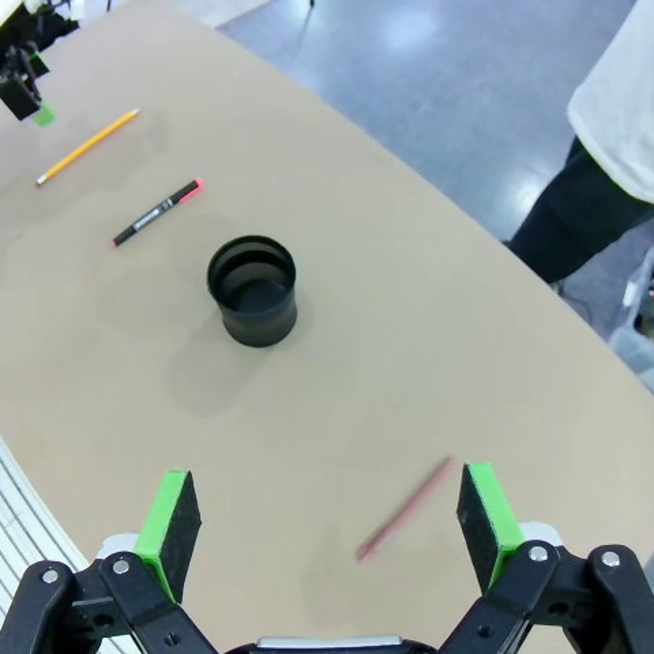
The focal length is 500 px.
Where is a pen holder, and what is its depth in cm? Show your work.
Position in the image: (252, 271)
Edge pixels: (250, 236), (253, 346)
Apparent span = √((253 − 250)² + (346 − 236)²) = 110 px
Physical span ≈ 11.5 cm
Depth = focal length × physical span / apparent span = 500 × 11.5 / 110 = 52.3 cm
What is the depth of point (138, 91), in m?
0.65
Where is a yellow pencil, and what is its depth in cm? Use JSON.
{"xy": [124, 119], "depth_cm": 62.5}
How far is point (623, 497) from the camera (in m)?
0.48
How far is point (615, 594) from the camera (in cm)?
7.3
